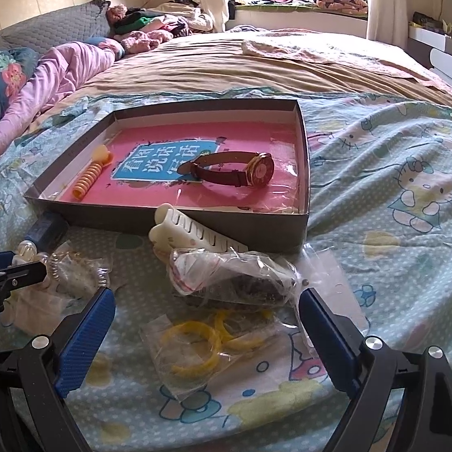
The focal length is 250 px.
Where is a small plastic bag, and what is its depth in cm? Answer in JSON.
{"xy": [248, 278], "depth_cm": 13.6}
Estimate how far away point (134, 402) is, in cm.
12.0
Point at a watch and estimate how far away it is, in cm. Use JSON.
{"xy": [260, 168], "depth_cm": 22.2}
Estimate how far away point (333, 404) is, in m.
0.09
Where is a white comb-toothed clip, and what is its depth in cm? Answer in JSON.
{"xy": [174, 230], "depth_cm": 15.4}
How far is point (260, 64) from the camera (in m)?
0.58
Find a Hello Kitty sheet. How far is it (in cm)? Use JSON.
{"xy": [379, 170], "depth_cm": 21.2}
